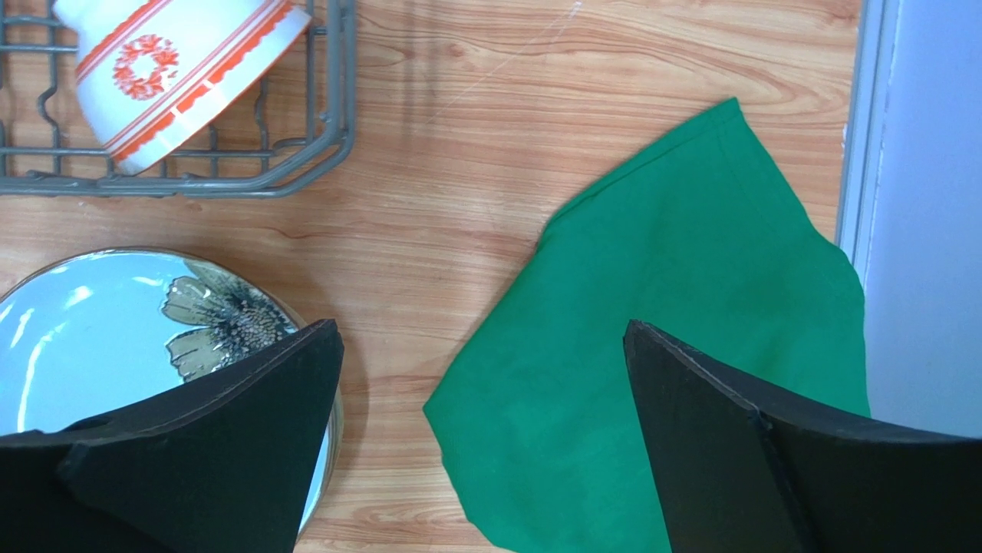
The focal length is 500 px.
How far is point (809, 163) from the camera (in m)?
0.325
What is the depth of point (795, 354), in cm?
29.2
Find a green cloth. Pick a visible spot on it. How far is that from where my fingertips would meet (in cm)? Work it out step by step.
Where the fingertips would meet: pixel (482, 331), depth ~ 14.9 cm
Green cloth: pixel (691, 265), depth ~ 29.6 cm
Forward = object depth - fingertip depth = 29.6 - 14.9 = 14.7 cm
Right of the fingertips ~ 12.5 cm
Down from the fingertips ~ -2.3 cm
Total distance = sqrt(forward**2 + right**2 + down**2) = sqrt(14.7**2 + 12.5**2 + (-2.3)**2) = 19.4 cm
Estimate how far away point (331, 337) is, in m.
0.140
